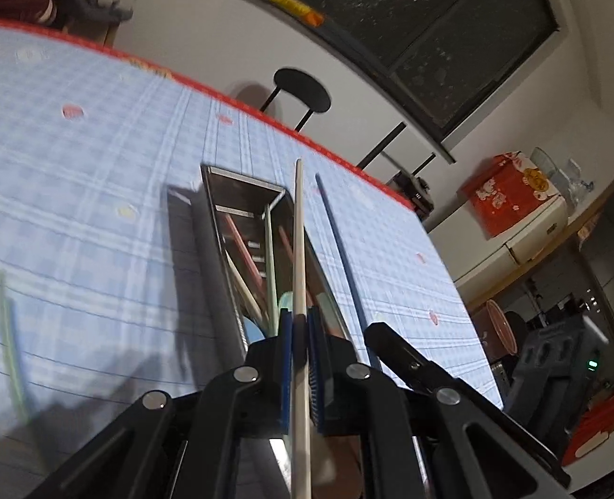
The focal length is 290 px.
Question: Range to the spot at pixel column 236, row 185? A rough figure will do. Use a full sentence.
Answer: The spot at pixel column 236, row 185 appears at a camera distance of 25 cm.

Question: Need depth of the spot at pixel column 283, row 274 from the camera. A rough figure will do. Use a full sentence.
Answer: In camera coordinates, the spot at pixel column 283, row 274 has a depth of 25 cm.

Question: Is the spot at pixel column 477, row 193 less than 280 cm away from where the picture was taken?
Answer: Yes.

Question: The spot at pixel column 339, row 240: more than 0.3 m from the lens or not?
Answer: Yes.

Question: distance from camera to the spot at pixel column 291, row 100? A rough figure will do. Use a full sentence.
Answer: Seen from the camera, the spot at pixel column 291, row 100 lies at a depth of 113 cm.

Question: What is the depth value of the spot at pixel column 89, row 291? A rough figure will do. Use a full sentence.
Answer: From where the picture was taken, the spot at pixel column 89, row 291 is about 14 cm away.

